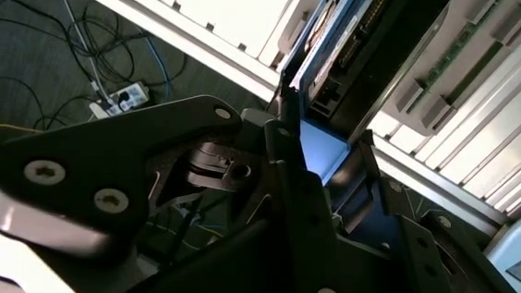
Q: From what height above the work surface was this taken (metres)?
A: The lens's height over the work surface is 0.398 metres.
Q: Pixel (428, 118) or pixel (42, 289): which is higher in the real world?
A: Of pixel (428, 118) and pixel (42, 289), pixel (42, 289) is higher.
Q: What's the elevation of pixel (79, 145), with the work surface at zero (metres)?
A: Relative to the work surface, the height of pixel (79, 145) is 0.336 metres.
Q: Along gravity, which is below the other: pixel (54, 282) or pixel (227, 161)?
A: Of pixel (54, 282) and pixel (227, 161), pixel (227, 161) is lower.
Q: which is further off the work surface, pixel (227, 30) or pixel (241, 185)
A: Of pixel (227, 30) and pixel (241, 185), pixel (241, 185) is higher.
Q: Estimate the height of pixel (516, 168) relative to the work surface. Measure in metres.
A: Pixel (516, 168) is 0.000 metres above the work surface.
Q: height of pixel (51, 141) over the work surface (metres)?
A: Pixel (51, 141) is 0.338 metres above the work surface.
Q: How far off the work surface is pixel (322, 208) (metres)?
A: Measured up from the work surface, pixel (322, 208) is at 0.327 metres.
